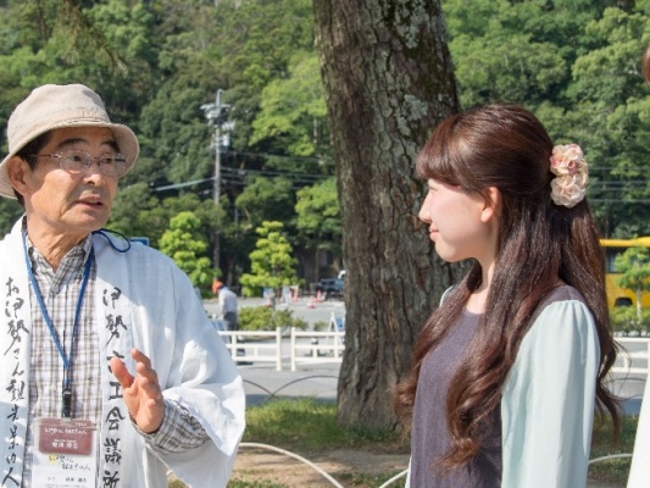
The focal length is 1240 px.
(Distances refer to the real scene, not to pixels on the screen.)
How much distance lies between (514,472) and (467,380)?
0.67 feet

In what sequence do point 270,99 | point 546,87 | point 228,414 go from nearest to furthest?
point 228,414, point 546,87, point 270,99

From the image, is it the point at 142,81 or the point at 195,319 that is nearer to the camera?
the point at 195,319

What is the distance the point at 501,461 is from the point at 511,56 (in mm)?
41066

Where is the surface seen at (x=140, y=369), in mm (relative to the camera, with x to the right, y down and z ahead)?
(-387, 263, 2596)

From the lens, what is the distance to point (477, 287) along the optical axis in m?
2.69

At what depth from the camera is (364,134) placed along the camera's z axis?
7412 millimetres

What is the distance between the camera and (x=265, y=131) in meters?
50.2

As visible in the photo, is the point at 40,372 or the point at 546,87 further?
the point at 546,87

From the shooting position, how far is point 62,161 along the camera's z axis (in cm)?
294

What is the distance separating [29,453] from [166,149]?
5132cm

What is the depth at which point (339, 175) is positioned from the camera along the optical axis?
7714mm

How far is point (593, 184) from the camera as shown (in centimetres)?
4141

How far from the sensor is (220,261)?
51516mm

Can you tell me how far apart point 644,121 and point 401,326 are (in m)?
30.9

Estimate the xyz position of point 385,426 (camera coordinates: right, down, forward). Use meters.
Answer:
(0.39, 1.15, 7.83)

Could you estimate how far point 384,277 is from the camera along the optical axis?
7.56m

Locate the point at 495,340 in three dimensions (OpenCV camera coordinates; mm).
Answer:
(328, 186, 2384)

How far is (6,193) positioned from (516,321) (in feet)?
4.77

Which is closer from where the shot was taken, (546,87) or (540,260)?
(540,260)

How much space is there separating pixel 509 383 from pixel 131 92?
55.9m

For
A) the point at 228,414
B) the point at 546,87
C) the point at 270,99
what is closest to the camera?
the point at 228,414

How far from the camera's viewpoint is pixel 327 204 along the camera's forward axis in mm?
48918
